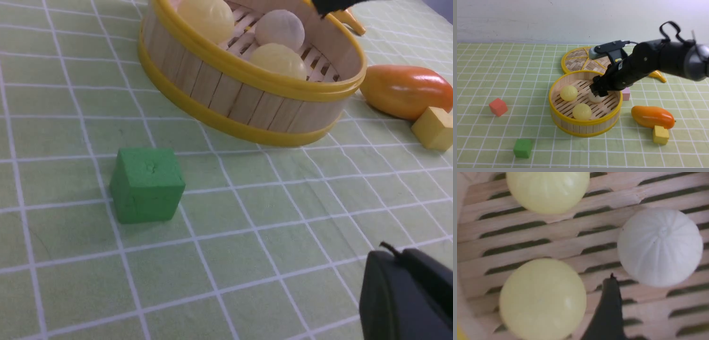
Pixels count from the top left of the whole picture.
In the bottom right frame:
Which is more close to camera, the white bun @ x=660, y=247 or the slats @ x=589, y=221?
The white bun.
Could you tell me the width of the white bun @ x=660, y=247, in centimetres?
~5 cm.
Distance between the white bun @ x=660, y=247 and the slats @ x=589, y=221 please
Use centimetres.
~6 cm.
